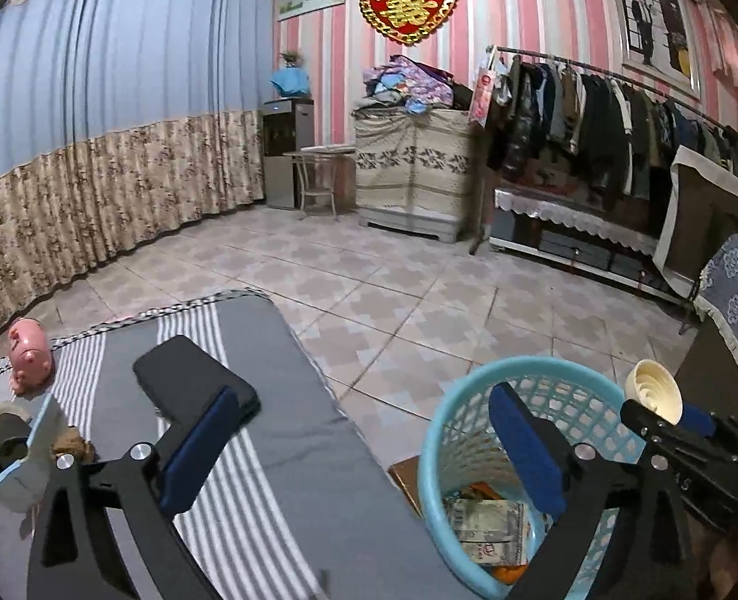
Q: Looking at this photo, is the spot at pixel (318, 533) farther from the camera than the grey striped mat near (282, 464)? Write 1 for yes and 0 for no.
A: 0
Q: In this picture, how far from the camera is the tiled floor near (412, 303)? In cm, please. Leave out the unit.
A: 135.8
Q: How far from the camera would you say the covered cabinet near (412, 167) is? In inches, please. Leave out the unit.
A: 73.0
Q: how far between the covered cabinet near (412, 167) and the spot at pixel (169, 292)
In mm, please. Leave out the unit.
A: 1628
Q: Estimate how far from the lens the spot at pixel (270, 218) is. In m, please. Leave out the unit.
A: 2.496
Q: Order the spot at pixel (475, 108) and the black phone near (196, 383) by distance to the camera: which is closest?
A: black phone near (196, 383)
